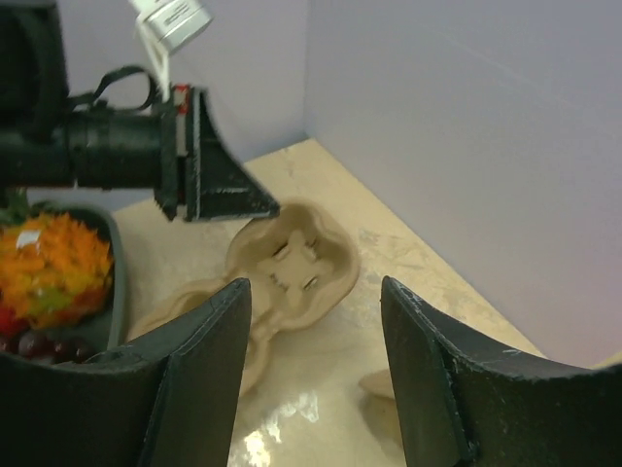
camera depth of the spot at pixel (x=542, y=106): 32.3 centimeters
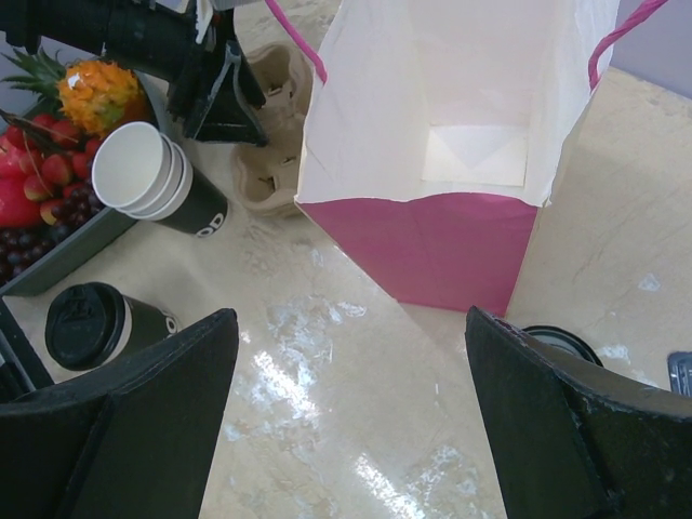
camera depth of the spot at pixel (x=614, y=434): 6.5 centimeters
